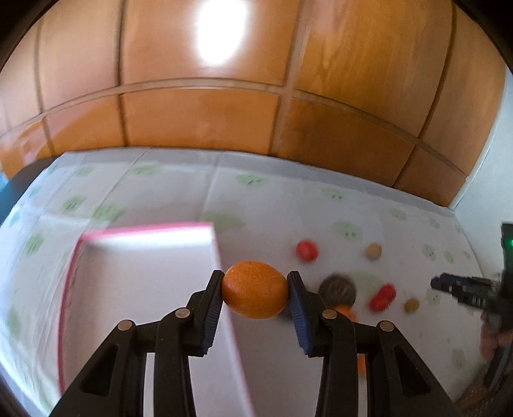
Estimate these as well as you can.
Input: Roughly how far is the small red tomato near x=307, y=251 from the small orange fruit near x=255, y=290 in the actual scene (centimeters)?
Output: 16.6 centimetres
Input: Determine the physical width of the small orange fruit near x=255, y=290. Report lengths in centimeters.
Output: 3.7 centimetres
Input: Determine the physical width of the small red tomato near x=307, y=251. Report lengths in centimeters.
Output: 3.2 centimetres
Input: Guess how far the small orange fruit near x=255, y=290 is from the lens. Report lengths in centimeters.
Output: 9.7 centimetres
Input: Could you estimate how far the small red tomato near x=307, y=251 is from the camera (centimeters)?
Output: 24.8 centimetres
